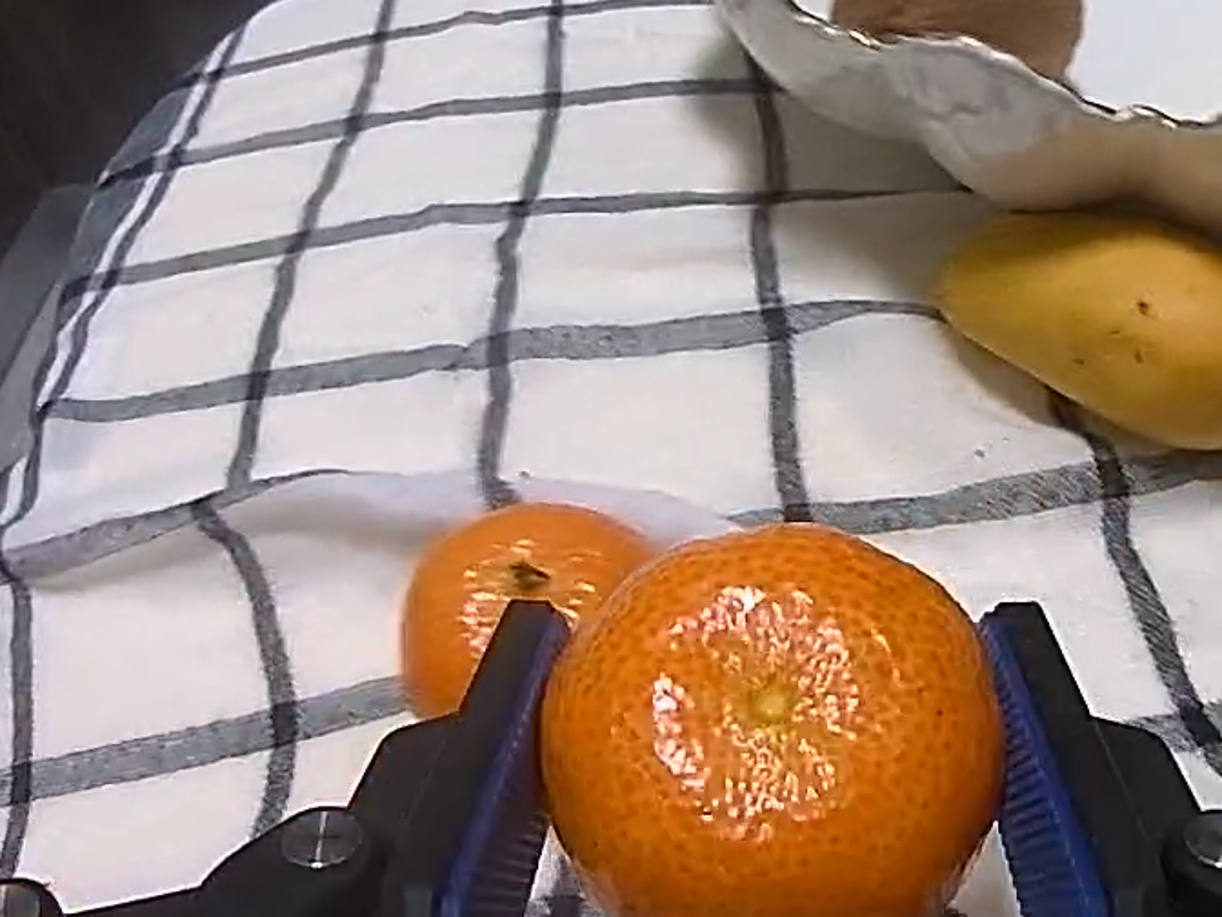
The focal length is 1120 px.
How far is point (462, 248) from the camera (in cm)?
27.4
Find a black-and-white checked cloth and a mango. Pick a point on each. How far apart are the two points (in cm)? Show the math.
Black-and-white checked cloth: at (475, 213), depth ≈ 28.3 cm
Mango: at (1131, 319), depth ≈ 19.7 cm
Difference across the image ≈ 14.6 cm
Depth difference = 28.3 - 19.7 = 8.6 cm
Total distance = sqrt(difference across the image^2 + depth difference^2) = sqrt(14.6^2 + 8.6^2) = 16.9 cm
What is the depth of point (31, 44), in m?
0.90
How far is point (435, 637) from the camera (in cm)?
15.8
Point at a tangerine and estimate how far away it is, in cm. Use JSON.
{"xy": [768, 730], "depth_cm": 9.2}
